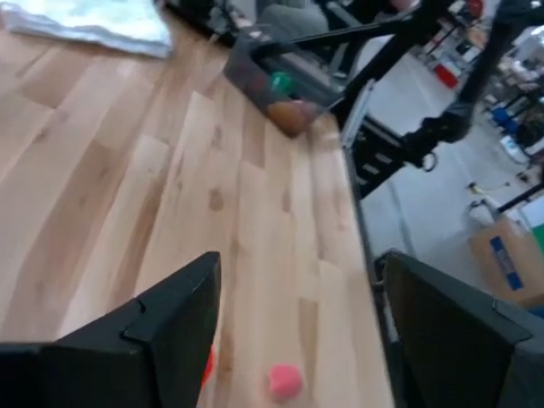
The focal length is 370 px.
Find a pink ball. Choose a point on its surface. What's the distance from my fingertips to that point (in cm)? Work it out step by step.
Where the fingertips would meet: pixel (310, 271), depth ≈ 11.0 cm
Pink ball: pixel (286, 377), depth ≈ 35.4 cm
Forward = object depth − fingertip depth = 35.4 − 11.0 = 24.4 cm
Right of the fingertips ≈ -0.1 cm
Down from the fingertips ≈ 14.6 cm
Total distance = √(forward² + right² + down²) = √(24.4² + (-0.1)² + 14.6²) = 28.4 cm
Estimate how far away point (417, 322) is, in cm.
8.7
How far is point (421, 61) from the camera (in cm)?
551.6
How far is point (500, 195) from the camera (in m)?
4.60
